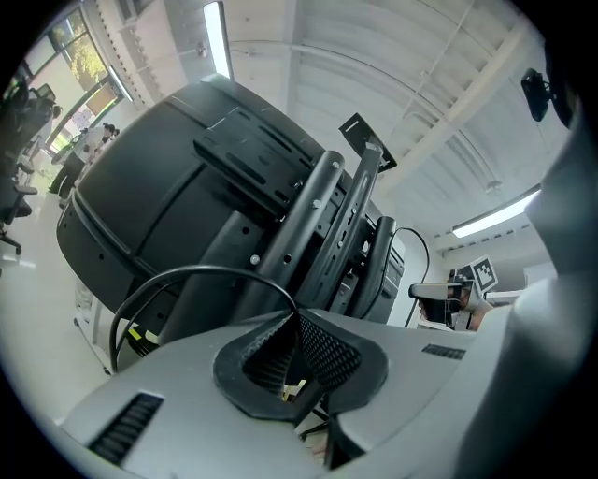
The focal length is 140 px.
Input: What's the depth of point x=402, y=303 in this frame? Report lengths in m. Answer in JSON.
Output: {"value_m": 1.62}
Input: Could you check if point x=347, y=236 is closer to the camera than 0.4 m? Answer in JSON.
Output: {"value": true}
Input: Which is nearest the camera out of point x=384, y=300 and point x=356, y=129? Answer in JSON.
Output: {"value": "point x=356, y=129"}
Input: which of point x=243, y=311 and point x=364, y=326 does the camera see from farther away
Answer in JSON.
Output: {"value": "point x=243, y=311"}
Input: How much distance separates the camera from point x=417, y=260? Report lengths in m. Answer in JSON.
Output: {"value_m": 1.88}
